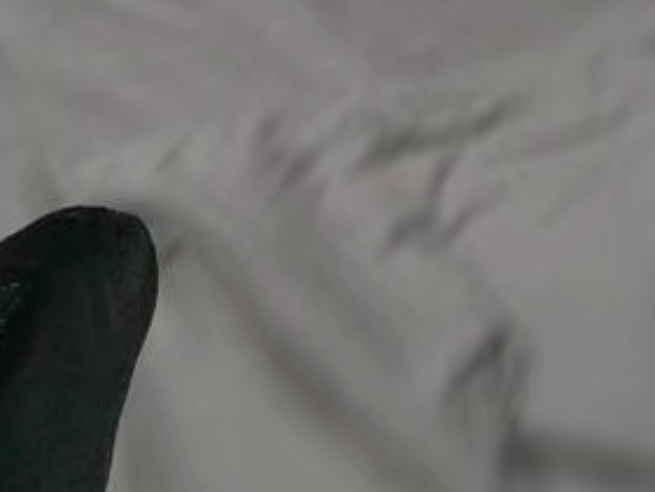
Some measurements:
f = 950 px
Operator: What's the camera depth reading for the spot at 376,367 (cm)? No need to be exact. Write numbers in words.
Robot: Thirty-three centimetres.
Operator: Work out how far the spot at 245,59 is from the spot at 262,355. [cm] No need to be exact. Write numbers in words.
Robot: Twenty-six centimetres.
Operator: Find which of the spot at 262,355 and the spot at 245,59 lies farther from the camera.
Robot: The spot at 245,59.
Operator: Find the real distance, not the image one, between the spot at 486,155 and the spot at 369,54. [cm] No need to be exact. Write numbers in words.
Robot: Thirteen centimetres.
Operator: Which sits closer to the camera, the spot at 525,252 or the spot at 465,402, in this frame?
Robot: The spot at 465,402.
Operator: How much farther from the camera is the spot at 369,54 than the spot at 486,155 (cm)? No need to be exact. Write numbers in words.
Robot: Ten centimetres.
